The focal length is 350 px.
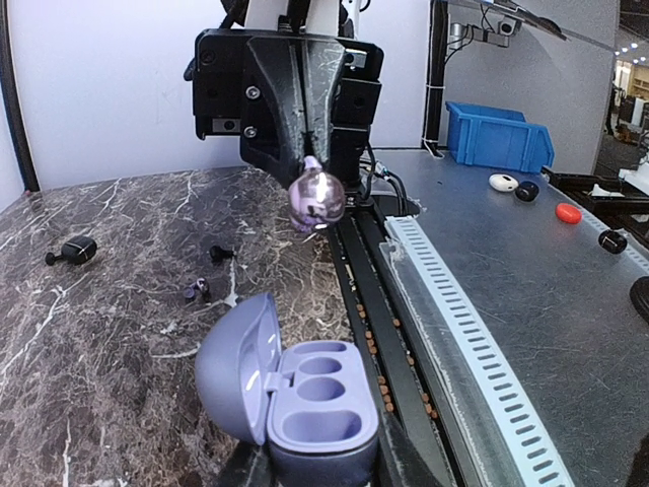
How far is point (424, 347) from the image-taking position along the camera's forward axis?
28.4 cm

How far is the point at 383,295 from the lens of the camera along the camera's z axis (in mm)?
356

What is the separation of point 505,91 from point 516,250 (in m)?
0.734

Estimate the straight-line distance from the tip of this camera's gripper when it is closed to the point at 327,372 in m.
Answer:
0.018

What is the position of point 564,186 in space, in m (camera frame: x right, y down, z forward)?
(0.522, -0.124, 0.597)

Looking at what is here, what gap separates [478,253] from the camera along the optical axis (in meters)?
0.404

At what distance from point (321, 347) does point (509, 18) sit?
0.907 m

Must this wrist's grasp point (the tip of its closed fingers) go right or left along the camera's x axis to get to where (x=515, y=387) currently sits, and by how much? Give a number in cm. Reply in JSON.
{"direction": "right", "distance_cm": 16.0}

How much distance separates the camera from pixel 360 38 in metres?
0.647

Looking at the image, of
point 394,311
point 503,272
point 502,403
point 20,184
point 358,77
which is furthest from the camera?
point 20,184

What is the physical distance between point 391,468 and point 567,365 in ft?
0.936

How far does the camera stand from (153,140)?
2.318 feet

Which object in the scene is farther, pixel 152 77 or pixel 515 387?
pixel 152 77

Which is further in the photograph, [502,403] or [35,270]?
[35,270]

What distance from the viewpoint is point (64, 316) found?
30.8 cm

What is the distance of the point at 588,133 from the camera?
0.979m

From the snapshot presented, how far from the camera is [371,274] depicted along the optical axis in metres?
0.378

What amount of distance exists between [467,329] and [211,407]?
0.932ft

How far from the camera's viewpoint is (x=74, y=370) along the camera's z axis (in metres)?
0.250

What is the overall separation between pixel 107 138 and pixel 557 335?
35.28 inches

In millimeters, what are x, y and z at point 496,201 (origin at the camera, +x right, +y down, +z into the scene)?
(305, -74, 533)

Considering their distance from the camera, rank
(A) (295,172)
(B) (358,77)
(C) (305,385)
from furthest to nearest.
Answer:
(B) (358,77) → (A) (295,172) → (C) (305,385)

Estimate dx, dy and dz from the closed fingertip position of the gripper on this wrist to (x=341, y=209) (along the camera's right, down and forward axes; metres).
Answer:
(0.005, -0.065, 0.013)

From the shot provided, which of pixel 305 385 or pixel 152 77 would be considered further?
pixel 152 77

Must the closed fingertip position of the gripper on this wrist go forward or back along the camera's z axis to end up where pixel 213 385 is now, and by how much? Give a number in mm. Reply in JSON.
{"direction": "back", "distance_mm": 23}

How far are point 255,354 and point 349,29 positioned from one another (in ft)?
0.916

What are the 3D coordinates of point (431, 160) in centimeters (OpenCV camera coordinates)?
(24.8, -18.1, 70.8)
